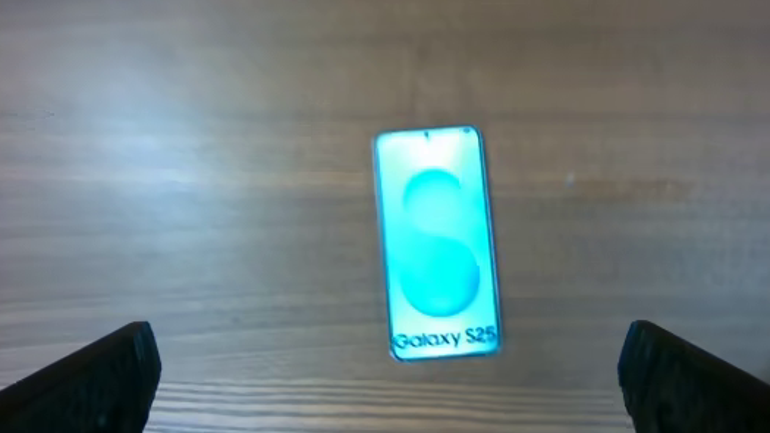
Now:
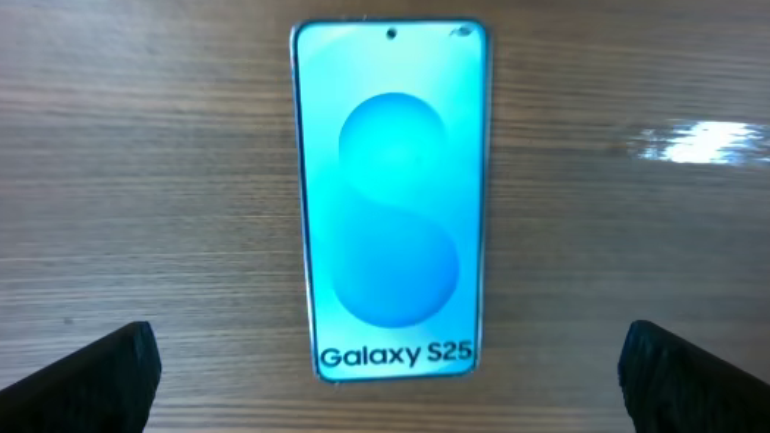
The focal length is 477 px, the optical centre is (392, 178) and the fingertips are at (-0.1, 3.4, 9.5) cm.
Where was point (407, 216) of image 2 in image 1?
[446, 242]
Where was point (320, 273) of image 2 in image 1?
[393, 281]
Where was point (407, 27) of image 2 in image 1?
[434, 131]
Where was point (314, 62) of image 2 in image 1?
[386, 154]
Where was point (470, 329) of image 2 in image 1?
[492, 317]
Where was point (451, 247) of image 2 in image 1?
[473, 261]
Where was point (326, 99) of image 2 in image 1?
[394, 174]
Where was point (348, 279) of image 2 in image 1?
[411, 285]
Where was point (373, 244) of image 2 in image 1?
[426, 261]
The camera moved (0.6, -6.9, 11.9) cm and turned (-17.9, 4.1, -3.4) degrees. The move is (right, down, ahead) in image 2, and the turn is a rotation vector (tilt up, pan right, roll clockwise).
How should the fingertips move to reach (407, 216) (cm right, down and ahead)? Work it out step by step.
Match in image 1: (446, 242)
Lens distortion: small
Corrected for the turn = (446, 242) rotated by (17.9, -4.1, 3.4) degrees = (412, 94)
Shift in y = 94 - 216 = -122 px
Pixels from centre = 94 - 178 = -84 px
Depth = (focal length · move down - pixels from centre · move ahead) / shift = (477 · (-6.9) - (-84) · 11.9) / (-122) = (-3291.3 - (-999.6)) / (-122) = -2291.7 / (-122) = 18.8 cm
Right of the camera = (x - centre x) · depth / focal length = (407 - 392) · 18.8 / 477 = 0.6 cm
Down from the camera = (y - centre y) · depth / focal length = (216 - 178) · 18.8 / 477 = 1.5 cm
Offset = (right, down, depth) - fingertips = (0.6, 1.5, 18.8) - (-0.1, 3.4, 9.5) = (0.7, -1.9, 9.3) cm
Would the fingertips close on that exact spot? no
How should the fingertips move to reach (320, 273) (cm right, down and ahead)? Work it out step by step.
Match in image 1: (393, 281)
Lens distortion: small
Corrected for the turn = (393, 281) rotated by (17.9, -4.1, 3.4) degrees = (357, 129)
Shift in y = 129 - 273 = -144 px
Pixels from centre = 129 - 178 = -49 px
Depth = (focal length · move down - pixels from centre · move ahead) / shift = (477 · (-6.9) - (-49) · 11.9) / (-144) = (-3291.3 - (-583.1)) / (-144) = -2708.2 / (-144) = 18.8 cm
Right of the camera = (x - centre x) · depth / focal length = (320 - 392) · 18.8 / 477 = -2.8 cm
Down from the camera = (y - centre y) · depth / focal length = (273 - 178) · 18.8 / 477 = 3.7 cm
Offset = (right, down, depth) - fingertips = (-2.8, 3.7, 18.8) - (-0.1, 3.4, 9.5) = (-2.7, 0.3, 9.3) cm
Would the fingertips close on that exact spot? no
